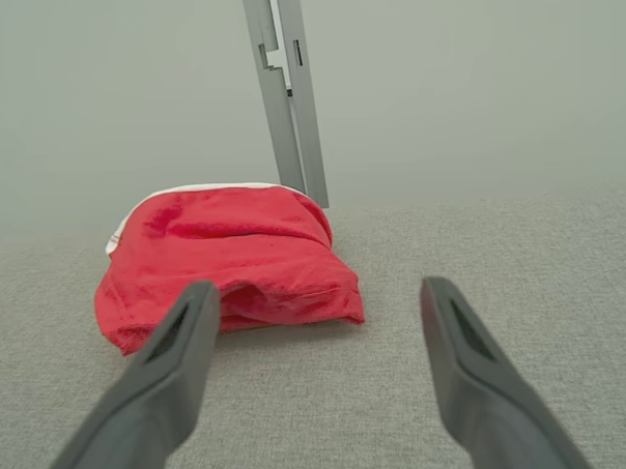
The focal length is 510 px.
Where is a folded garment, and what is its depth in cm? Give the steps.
Position in the image: (228, 260)
Edge pixels: (103, 278), (332, 247)
Apparent size = sqrt((332 - 103)**2 + (278 - 247)**2) = 231 px
Real size ~ 15.3 cm
Distance from the camera = focal length * real size / apparent size = 510 * 15.3 / 231 = 33.8 cm
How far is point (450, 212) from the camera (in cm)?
45.3
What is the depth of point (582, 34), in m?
0.655
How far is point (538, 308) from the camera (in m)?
0.316
